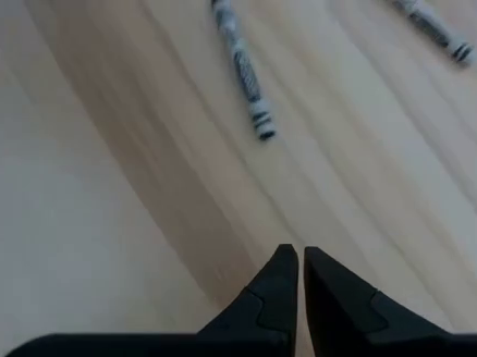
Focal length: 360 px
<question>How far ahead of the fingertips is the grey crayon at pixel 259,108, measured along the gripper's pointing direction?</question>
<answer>3.3in.</answer>
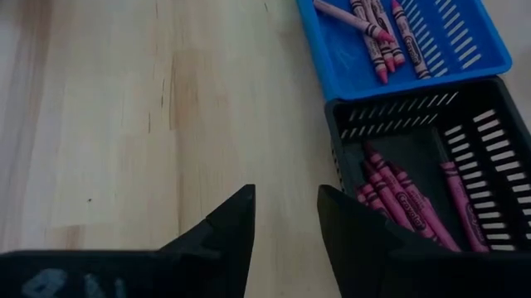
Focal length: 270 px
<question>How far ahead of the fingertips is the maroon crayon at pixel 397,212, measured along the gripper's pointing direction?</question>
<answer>2.5in.</answer>
